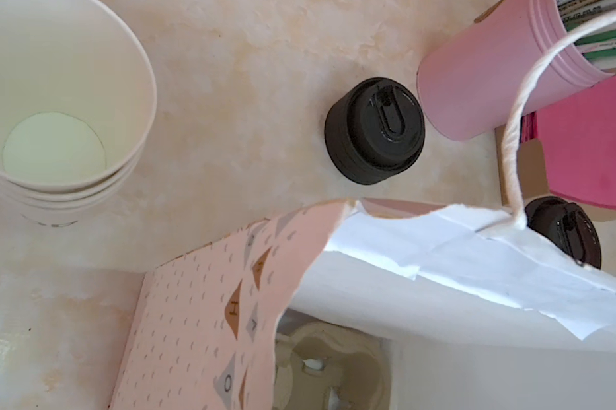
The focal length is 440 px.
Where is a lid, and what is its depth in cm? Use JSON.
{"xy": [384, 110], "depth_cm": 39.5}
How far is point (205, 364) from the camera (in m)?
0.150
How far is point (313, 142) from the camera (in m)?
0.433
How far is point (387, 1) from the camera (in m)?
0.507
